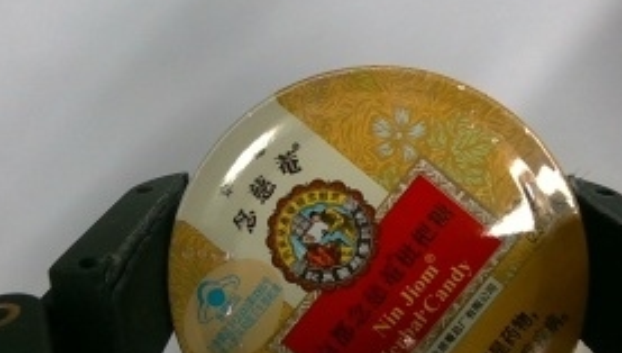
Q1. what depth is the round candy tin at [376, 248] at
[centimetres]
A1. 6.9

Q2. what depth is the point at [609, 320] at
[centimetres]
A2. 7.6

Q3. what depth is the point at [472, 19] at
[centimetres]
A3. 19.5

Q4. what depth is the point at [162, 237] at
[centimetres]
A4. 7.9

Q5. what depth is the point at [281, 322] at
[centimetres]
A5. 7.0

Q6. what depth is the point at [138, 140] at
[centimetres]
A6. 19.7

